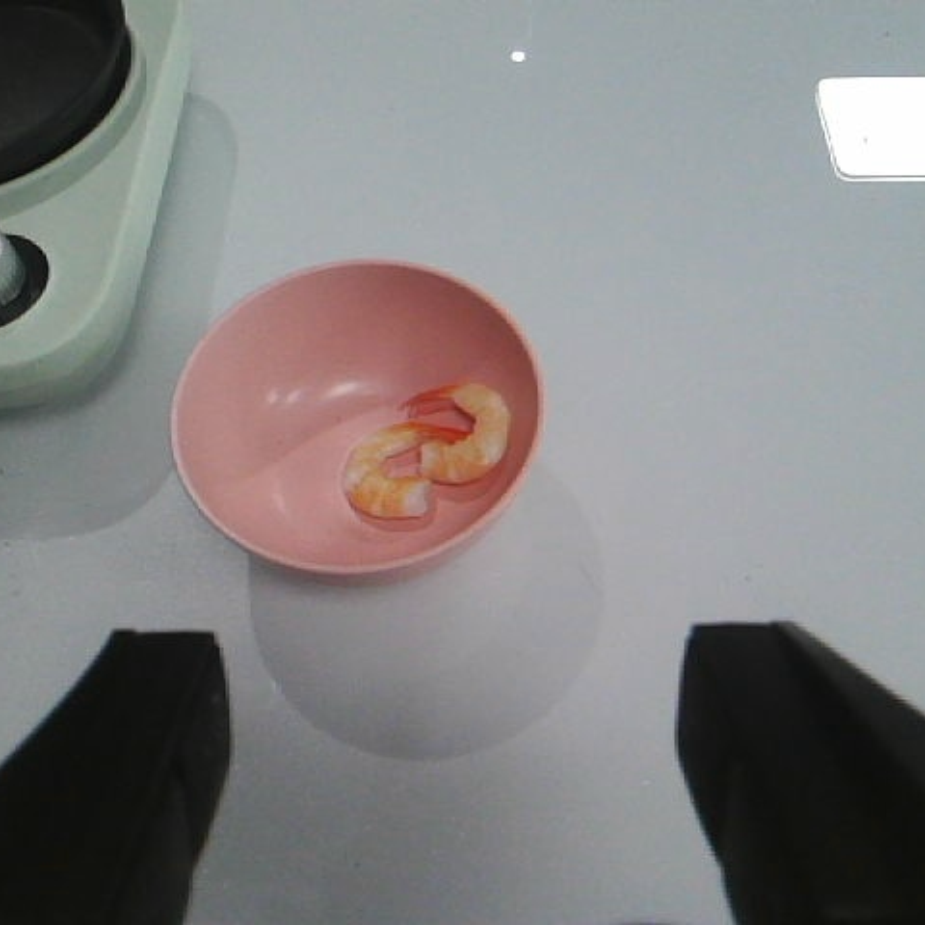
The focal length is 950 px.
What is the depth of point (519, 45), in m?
0.531
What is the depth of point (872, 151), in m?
0.477
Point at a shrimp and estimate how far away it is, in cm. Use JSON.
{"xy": [453, 461], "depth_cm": 36.6}
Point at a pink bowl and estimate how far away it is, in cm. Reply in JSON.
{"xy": [313, 365], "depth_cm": 38.7}
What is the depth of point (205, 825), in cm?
10.4
